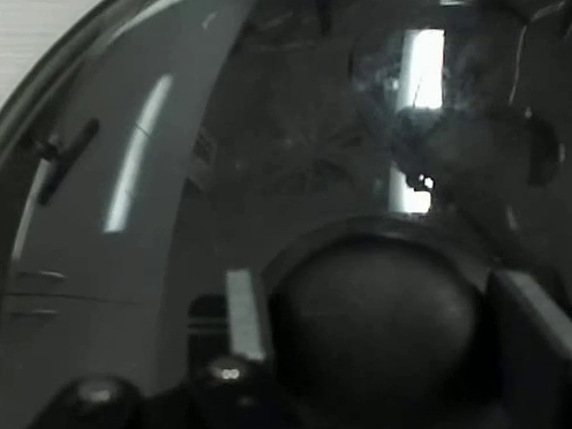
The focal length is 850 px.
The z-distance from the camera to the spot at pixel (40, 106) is 9.0 inches.
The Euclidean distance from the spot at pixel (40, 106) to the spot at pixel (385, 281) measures 4.5 inches.
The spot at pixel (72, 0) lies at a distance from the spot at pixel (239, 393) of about 11.7 inches.
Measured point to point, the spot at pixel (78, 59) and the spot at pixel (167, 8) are 1.1 inches apart.
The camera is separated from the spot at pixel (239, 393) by 4.7 inches.
